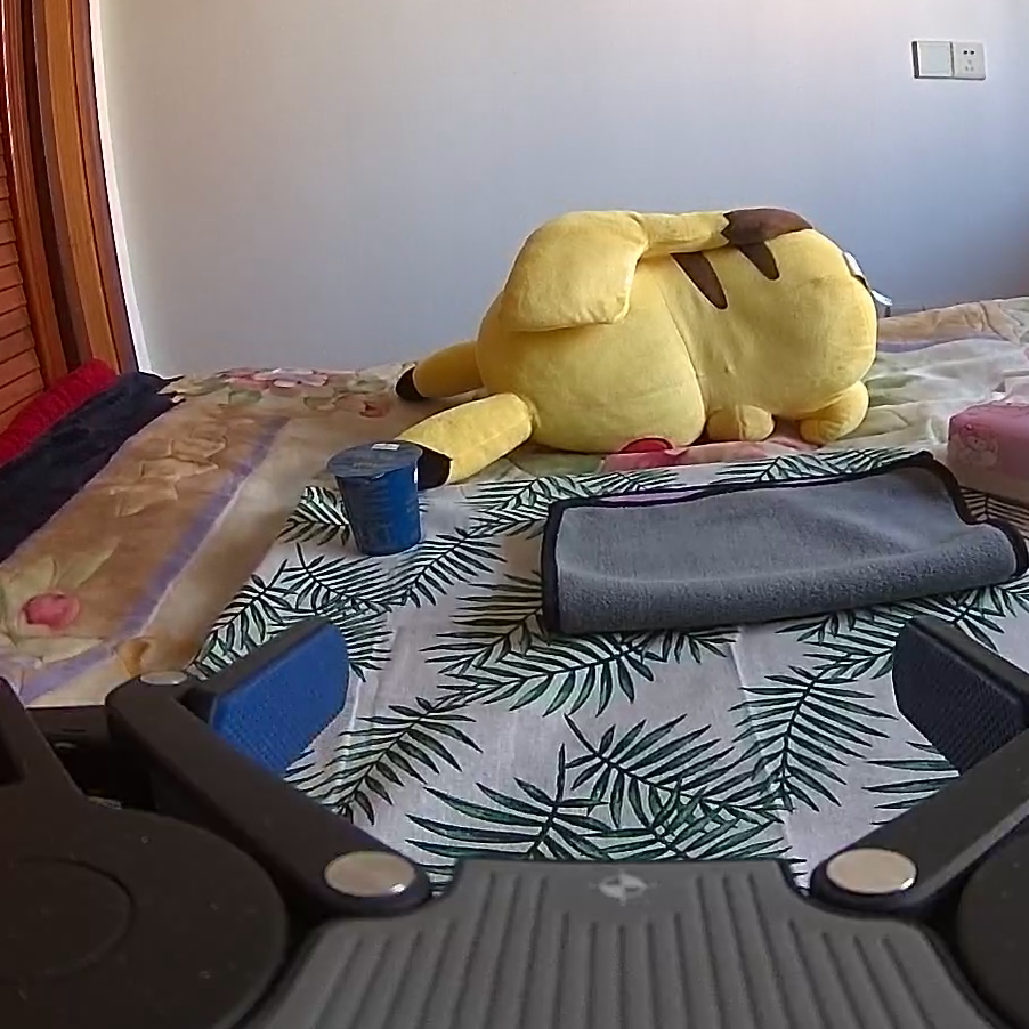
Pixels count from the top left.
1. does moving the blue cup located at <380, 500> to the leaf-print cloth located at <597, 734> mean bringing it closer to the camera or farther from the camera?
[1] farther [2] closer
[2]
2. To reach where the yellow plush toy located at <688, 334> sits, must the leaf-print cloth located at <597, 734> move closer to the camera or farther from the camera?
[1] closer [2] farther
[2]
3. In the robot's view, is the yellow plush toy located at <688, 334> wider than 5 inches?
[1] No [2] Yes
[2]
